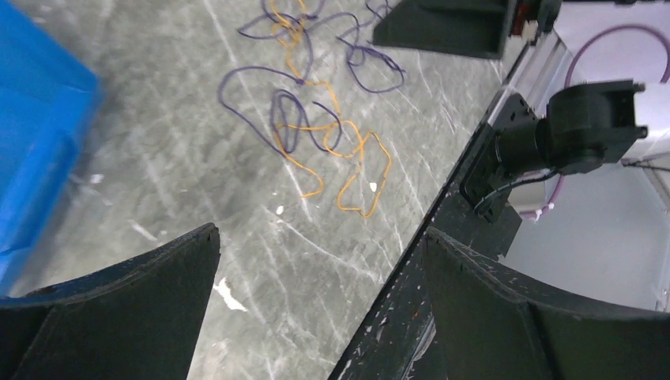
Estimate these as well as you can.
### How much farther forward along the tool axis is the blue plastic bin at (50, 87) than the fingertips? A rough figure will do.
~0.10m

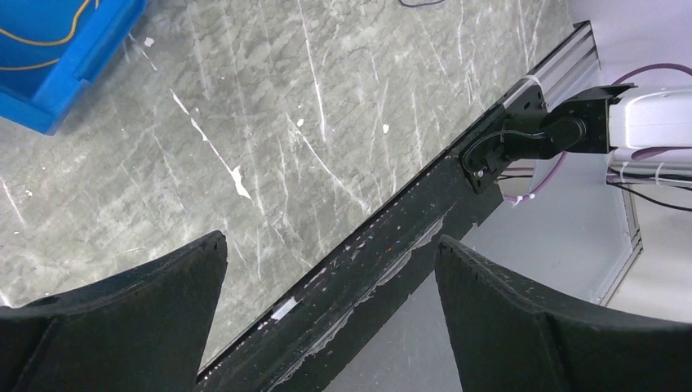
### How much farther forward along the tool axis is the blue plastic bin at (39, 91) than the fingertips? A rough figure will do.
~0.10m

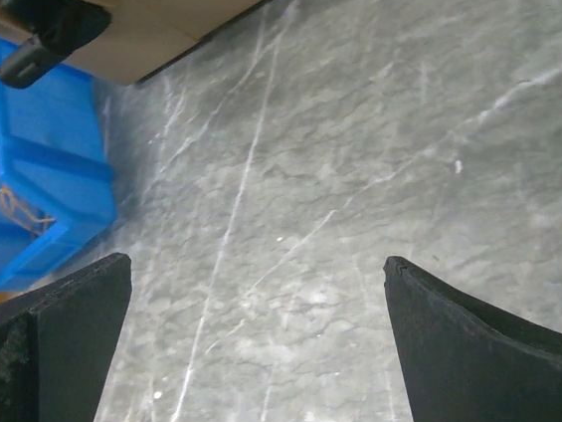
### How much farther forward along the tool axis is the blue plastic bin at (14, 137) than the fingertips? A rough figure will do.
~0.19m

